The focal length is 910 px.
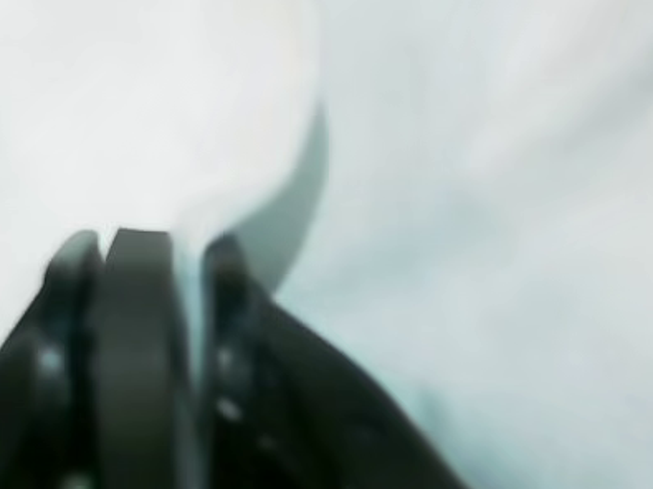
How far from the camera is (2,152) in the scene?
0.456 ft

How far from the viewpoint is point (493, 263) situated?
0.407 feet

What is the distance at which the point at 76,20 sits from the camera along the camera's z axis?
0.143 m

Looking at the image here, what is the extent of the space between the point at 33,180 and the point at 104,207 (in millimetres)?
13

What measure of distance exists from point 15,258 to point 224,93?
0.040 metres

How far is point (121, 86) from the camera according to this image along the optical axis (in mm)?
139

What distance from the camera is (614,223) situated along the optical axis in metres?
0.124

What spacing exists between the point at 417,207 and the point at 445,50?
2.4 centimetres

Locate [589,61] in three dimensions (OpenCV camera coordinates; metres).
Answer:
(0.035, -0.024, 0.131)

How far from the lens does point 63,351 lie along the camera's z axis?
9.0 centimetres

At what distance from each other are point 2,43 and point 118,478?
8.3 centimetres

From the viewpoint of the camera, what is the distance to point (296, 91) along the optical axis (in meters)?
0.131

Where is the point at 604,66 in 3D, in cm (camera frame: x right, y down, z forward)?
(3.7, -2.3, 13.0)

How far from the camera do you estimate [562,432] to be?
0.376ft

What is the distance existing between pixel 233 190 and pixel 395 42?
32 millimetres

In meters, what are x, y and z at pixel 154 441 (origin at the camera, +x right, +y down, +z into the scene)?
(-0.018, 0.020, 0.090)

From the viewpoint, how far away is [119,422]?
8.9 cm
